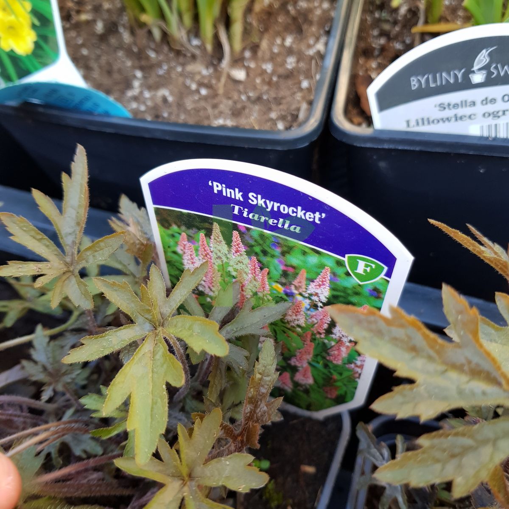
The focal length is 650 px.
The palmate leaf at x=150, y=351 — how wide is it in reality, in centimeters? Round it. Best guess: 5 cm.
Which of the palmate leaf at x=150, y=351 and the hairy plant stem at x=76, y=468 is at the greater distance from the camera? That would be the hairy plant stem.
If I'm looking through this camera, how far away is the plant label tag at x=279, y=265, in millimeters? I'd say 215 mm.
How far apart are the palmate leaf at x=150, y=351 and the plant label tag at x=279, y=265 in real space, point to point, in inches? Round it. About 2 in apart.
